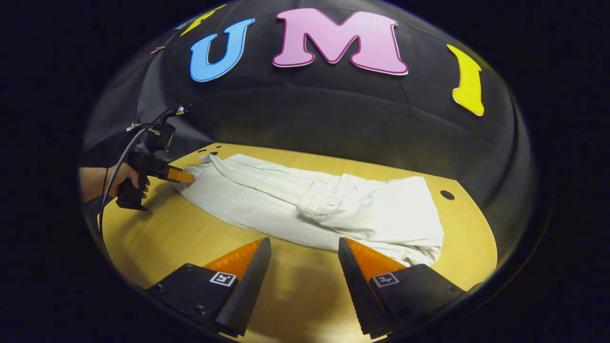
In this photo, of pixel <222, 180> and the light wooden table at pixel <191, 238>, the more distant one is pixel <222, 180>.
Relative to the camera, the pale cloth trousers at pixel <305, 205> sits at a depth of 23.3 centimeters.
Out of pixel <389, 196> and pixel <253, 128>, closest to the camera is pixel <389, 196>.
